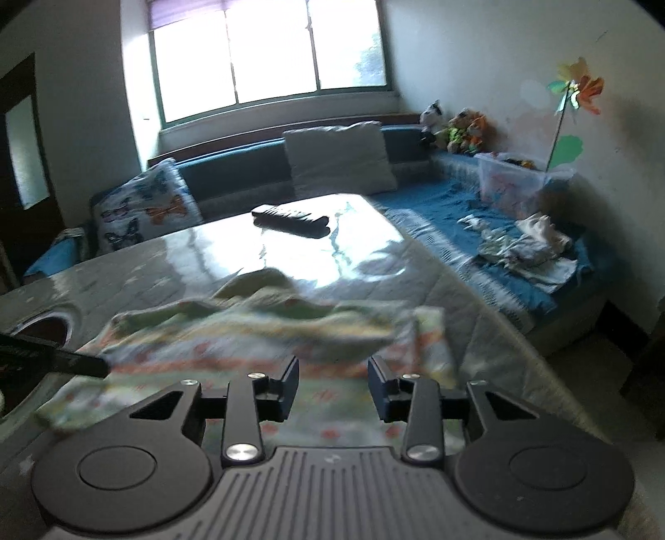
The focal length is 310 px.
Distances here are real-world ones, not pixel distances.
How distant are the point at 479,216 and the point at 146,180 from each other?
1.747 metres

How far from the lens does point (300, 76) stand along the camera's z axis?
7.270 ft

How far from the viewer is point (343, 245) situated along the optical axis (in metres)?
0.401

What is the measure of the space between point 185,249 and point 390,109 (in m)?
2.560

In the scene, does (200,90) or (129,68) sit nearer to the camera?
(129,68)

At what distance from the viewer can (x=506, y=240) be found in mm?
974

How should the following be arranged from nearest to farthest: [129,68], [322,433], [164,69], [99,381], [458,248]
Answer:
[322,433]
[99,381]
[458,248]
[129,68]
[164,69]

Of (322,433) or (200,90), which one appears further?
(200,90)

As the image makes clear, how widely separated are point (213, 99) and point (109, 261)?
234.3cm

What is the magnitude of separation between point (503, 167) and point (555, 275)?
0.591 meters

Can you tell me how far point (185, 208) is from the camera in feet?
5.019

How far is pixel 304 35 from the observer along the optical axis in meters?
2.012

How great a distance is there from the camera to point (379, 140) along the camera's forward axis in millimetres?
1696

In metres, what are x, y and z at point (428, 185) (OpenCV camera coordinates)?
(0.560, -0.593, 1.681)

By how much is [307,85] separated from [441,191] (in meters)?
1.640

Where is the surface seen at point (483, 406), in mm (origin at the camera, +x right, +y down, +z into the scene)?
(41, 32, 72)

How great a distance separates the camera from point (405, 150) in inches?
71.32

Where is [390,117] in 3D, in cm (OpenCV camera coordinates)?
(45.2, -132.4, 212.0)

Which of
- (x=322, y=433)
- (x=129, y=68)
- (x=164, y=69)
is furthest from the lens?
(x=164, y=69)

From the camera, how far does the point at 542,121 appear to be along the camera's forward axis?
3.432 ft

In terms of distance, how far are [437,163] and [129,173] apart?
6.618 feet

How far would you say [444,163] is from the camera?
66.61 inches

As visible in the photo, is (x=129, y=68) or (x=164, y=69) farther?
(x=164, y=69)
